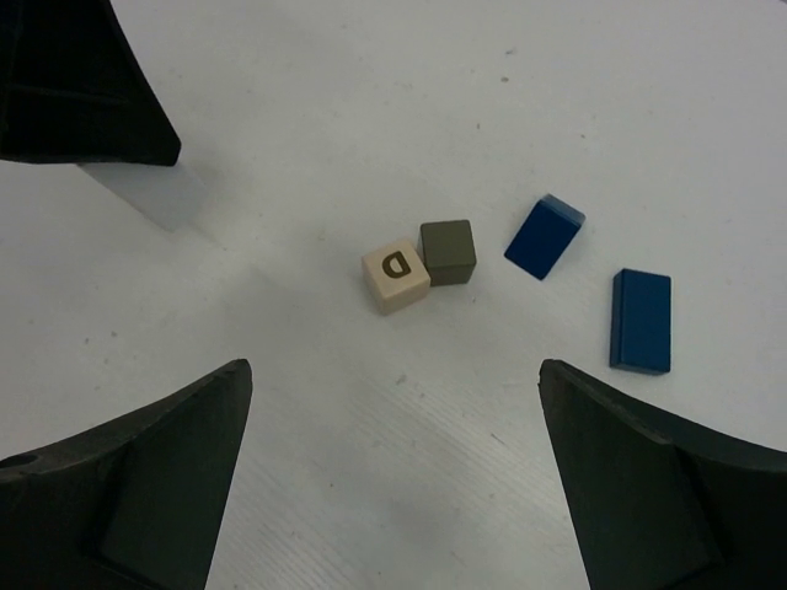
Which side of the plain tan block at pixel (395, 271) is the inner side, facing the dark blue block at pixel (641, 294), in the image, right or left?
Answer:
right
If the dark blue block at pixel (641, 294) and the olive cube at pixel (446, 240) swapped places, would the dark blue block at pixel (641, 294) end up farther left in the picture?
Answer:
yes
